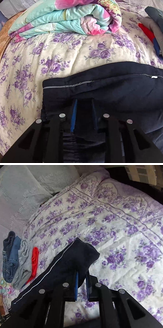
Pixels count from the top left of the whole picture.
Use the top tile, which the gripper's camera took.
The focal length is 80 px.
> Okay, how far behind the spot at pixel <117, 101> does the floral bedspread located at <59, 52> sit? Round it.
about 5 cm
> From this vantage point, how far off is the spot at pixel <79, 84>? Round it.
about 12 cm
> Identify whichever of the spot at pixel <37, 28> and the spot at pixel <28, 121> lies farther from the camera.
the spot at pixel <37, 28>
> Distance of the spot at pixel <38, 109> from the lens? Round it.
about 12 cm
> Roughly how far is the floral bedspread located at <59, 52> from the spot at pixel <79, 84> in the actual scene? Round it.
about 9 cm
> Distance from the spot at pixel <106, 88> to the spot at pixel <38, 109>? Round it.
about 13 cm
> In this picture, how far from the camera is the spot at pixel <129, 64>? Round it.
about 12 cm
